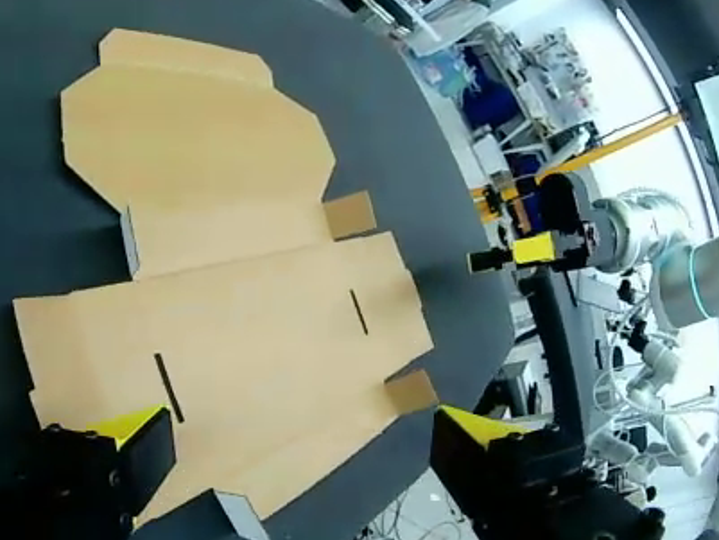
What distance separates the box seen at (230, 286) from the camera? About 25.2 centimeters from the camera.
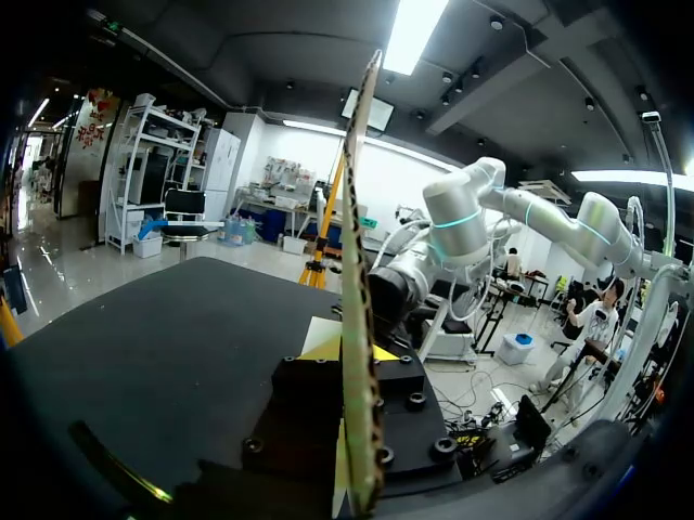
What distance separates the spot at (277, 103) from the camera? About 397.1 centimeters from the camera.
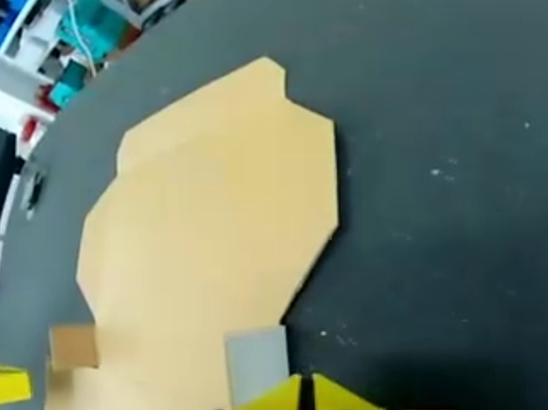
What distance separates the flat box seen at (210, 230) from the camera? About 21.9 centimeters from the camera.
